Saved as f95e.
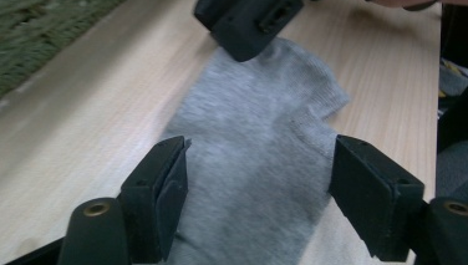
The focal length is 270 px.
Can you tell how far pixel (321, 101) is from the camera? 0.147 m
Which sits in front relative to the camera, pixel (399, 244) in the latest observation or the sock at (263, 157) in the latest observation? Pixel (399, 244) in the latest observation
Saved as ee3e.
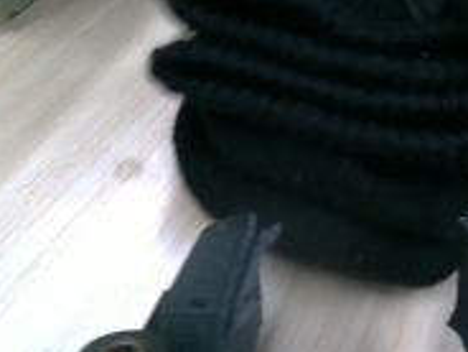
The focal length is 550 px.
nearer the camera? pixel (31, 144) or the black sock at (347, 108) The black sock at (347, 108)
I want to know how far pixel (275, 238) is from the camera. 0.106 m
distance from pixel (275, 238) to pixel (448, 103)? 0.040 m
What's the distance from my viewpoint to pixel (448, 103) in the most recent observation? 0.092 m
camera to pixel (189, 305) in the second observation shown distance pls 0.069 m
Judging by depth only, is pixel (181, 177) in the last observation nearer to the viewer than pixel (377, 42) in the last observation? No
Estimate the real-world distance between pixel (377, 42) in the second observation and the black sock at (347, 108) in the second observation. 0.015 m
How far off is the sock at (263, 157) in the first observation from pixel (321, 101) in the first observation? 0.051 m
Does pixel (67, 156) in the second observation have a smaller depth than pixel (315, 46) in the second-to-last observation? Yes
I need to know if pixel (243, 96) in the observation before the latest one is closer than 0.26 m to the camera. Yes
